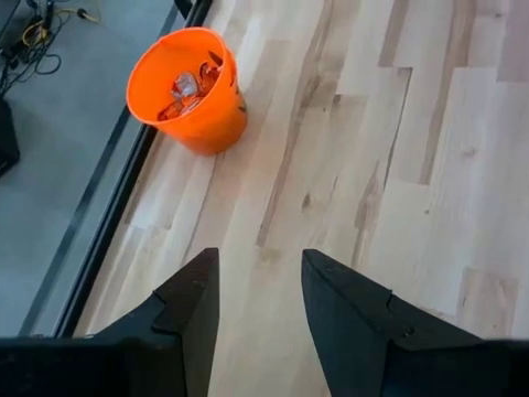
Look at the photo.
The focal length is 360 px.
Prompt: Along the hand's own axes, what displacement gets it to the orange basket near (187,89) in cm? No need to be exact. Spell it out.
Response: left seven centimetres; up three centimetres; forward forty-two centimetres

